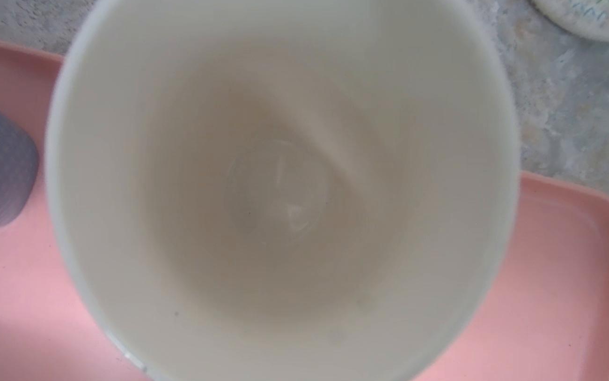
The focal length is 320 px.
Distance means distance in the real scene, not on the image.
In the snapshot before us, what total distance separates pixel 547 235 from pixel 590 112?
0.06 metres

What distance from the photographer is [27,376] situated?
0.453 feet

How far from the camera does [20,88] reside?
14.1cm

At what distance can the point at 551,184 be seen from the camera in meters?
0.17

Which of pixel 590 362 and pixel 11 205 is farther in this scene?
pixel 590 362

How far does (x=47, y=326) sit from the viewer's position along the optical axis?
14.0cm

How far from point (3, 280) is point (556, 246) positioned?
0.28 metres

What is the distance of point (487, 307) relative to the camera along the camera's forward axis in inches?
6.85

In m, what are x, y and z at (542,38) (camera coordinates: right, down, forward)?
(0.120, -0.072, 0.183)

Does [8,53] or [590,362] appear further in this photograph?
[590,362]

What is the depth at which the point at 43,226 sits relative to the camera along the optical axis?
14.2 cm

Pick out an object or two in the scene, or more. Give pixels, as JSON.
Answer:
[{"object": "pale pink cup", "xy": [277, 146]}]

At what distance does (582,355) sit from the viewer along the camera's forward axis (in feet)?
0.59

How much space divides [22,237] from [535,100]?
0.879 ft

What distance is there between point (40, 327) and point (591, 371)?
0.935 ft

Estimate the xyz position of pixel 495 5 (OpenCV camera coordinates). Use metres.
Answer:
(0.095, -0.086, 0.179)

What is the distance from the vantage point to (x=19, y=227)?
0.14m
